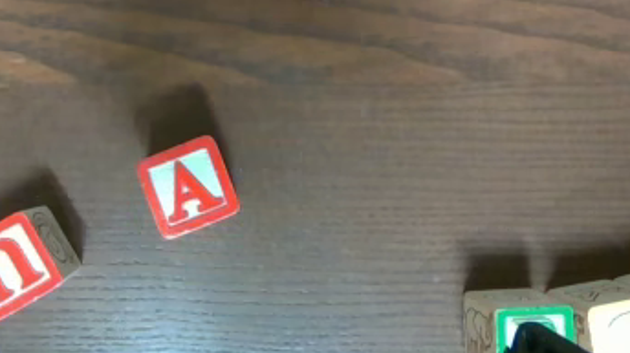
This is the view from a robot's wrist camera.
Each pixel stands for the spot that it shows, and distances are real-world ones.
Q: need distance pixel <238, 251> to pixel <284, 320>
Use a full sentence.
A: Taking depth into account, pixel <238, 251> and pixel <284, 320> are 3.4 centimetres apart.
Q: need distance pixel <434, 172> to pixel <599, 341>
Use a full sentence.
A: Taking depth into account, pixel <434, 172> and pixel <599, 341> are 8.6 centimetres apart.
Q: need distance pixel <365, 119> to pixel <163, 311>
Use a full sentence.
A: Taking depth into account, pixel <365, 119> and pixel <163, 311> are 11.5 centimetres apart.
